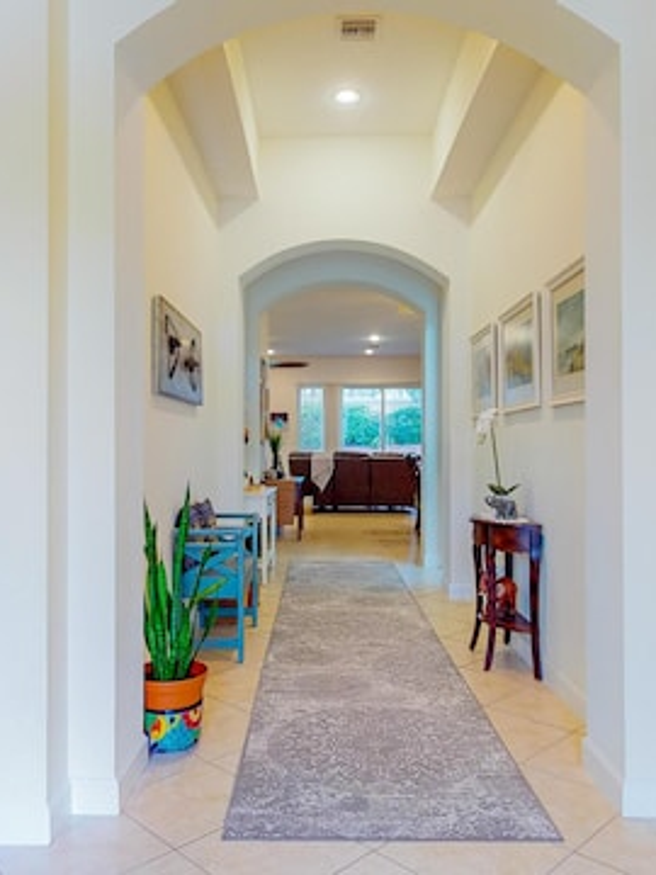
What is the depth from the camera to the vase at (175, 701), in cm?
247.3
